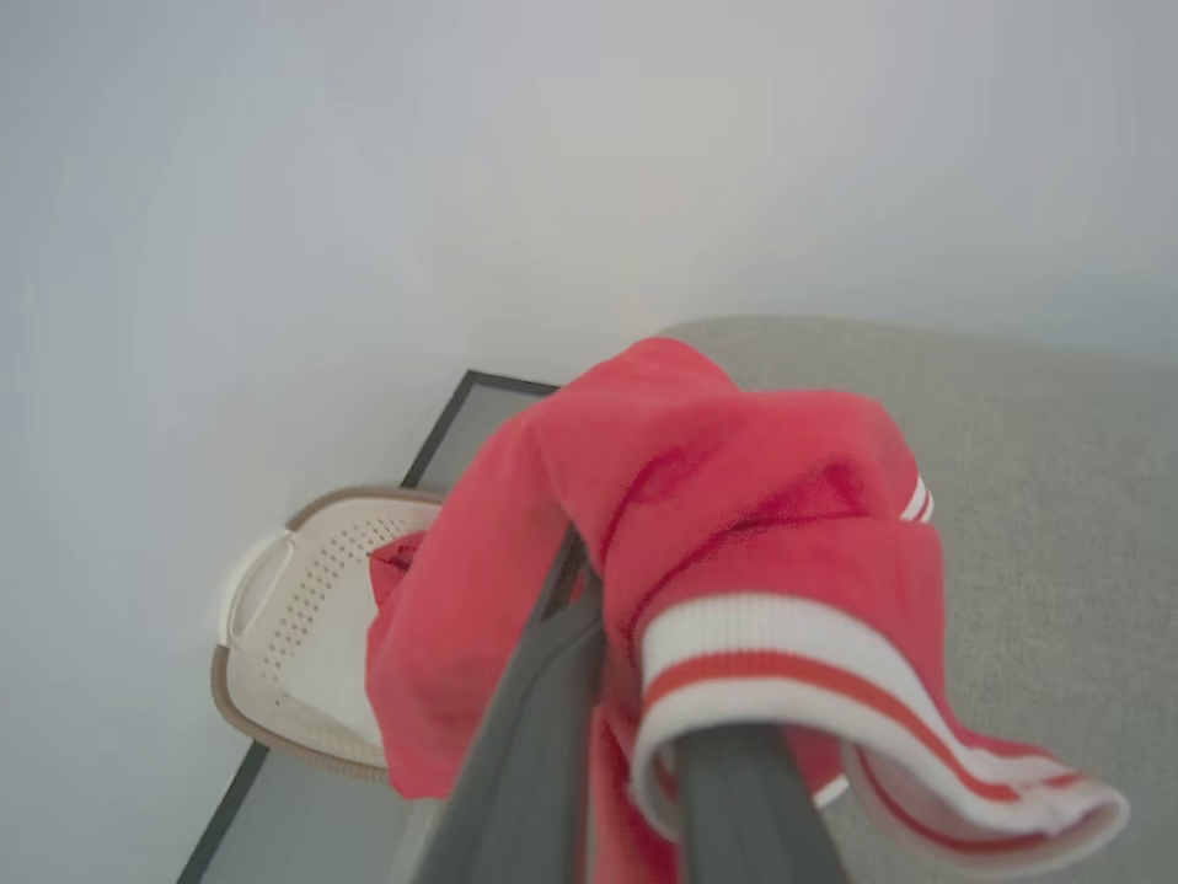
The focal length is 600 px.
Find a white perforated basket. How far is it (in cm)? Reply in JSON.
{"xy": [298, 609], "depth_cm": 63.6}
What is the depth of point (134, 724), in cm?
52.4
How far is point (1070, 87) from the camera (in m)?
0.353
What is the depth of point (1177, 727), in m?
0.232
